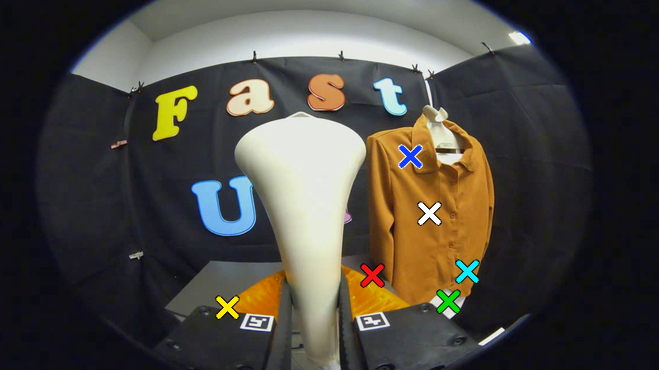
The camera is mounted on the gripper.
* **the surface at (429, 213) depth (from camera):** 38cm.
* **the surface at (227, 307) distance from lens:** 7cm.
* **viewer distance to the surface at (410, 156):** 37cm.
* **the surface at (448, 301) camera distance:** 36cm.
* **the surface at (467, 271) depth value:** 38cm.
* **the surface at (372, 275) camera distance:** 41cm.
